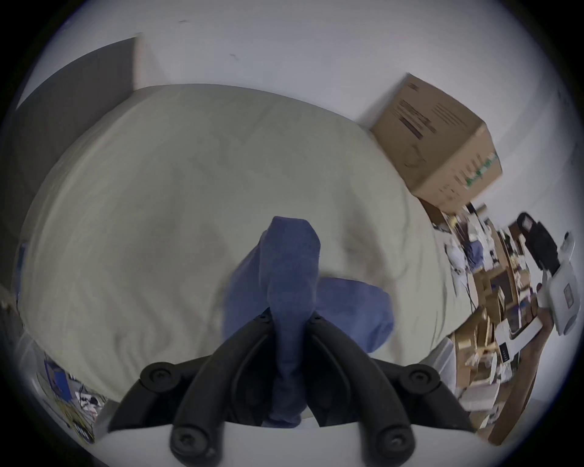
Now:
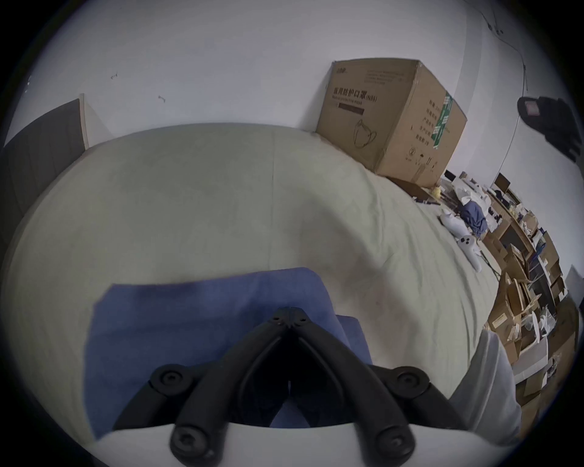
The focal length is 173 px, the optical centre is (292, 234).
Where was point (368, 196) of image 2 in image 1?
[403, 218]
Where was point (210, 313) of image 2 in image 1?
[329, 286]
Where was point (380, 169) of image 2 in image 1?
[417, 191]
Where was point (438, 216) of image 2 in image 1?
[445, 245]
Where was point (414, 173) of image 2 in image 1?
[441, 201]
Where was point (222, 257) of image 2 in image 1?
[326, 251]
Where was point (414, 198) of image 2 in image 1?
[434, 225]
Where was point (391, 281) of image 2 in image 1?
[402, 284]
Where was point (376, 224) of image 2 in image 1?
[403, 244]
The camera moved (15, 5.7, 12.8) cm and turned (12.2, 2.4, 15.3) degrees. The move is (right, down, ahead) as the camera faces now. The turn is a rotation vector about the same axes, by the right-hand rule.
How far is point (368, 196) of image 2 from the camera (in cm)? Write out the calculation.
Same point in image 1: (403, 218)
Lens distortion: too large to triangulate
Depth ≈ 40.3 cm
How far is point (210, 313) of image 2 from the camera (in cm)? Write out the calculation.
Same point in image 1: (329, 286)
Lens distortion: too large to triangulate
Depth ≈ 12.8 cm
